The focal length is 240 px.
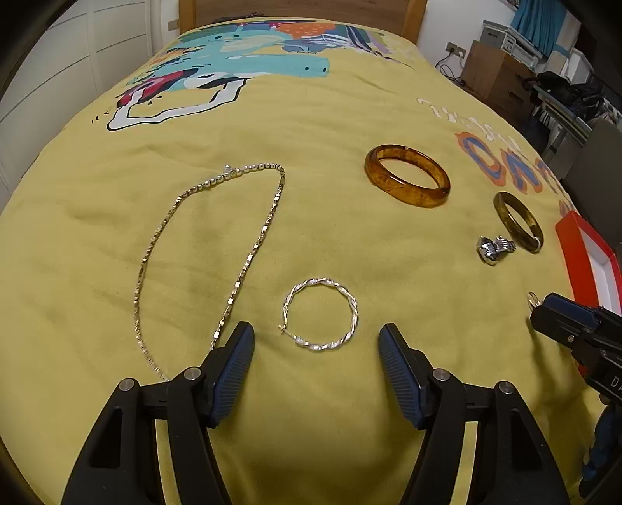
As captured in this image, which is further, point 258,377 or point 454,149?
point 454,149

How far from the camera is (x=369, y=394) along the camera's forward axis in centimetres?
10.0

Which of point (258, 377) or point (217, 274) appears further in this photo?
point (217, 274)

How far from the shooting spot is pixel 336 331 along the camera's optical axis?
11.5 cm

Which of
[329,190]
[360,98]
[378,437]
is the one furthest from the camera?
[360,98]

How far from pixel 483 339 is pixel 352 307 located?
87mm

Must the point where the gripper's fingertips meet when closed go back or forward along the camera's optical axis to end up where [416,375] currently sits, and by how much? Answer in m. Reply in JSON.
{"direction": "back", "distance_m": 0.056}

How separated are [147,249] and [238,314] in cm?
7.7

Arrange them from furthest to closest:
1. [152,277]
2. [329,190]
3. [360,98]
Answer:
[360,98], [329,190], [152,277]

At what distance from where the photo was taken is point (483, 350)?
0.368 feet

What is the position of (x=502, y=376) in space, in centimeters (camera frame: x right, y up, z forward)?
(11.6, -7.0, 10.3)

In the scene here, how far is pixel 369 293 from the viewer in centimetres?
12.6

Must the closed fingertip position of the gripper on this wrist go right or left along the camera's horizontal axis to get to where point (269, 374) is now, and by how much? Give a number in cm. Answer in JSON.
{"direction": "left", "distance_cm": 2.1}

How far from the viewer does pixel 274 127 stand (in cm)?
19.8

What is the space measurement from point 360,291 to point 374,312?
0.54 inches

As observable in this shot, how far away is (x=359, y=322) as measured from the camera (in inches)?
4.65

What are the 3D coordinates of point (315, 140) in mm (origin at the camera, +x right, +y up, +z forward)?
(0, 110, 191)

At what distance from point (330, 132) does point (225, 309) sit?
180mm

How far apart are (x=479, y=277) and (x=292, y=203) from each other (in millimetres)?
139

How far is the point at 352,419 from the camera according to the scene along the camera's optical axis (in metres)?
0.09

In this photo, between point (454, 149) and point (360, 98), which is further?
point (360, 98)

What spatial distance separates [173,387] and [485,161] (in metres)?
0.36

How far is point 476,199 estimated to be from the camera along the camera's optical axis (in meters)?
0.18

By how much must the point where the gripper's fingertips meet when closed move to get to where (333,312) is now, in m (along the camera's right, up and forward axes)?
(0.009, 0.010, -0.011)

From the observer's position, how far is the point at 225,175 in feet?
0.52

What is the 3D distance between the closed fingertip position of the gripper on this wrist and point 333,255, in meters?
0.04

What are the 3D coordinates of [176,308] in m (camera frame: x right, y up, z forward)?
(-0.074, -0.023, 0.111)
